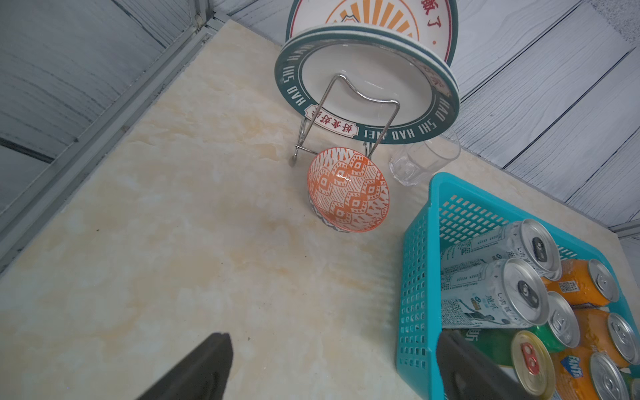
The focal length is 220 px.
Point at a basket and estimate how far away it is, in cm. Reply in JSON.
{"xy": [463, 211], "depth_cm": 32.1}
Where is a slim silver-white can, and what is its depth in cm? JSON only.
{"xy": [494, 295], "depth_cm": 19.7}
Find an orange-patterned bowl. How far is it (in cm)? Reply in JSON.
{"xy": [345, 179], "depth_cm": 33.6}
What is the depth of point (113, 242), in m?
0.225
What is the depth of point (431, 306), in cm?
20.9
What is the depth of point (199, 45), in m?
0.382
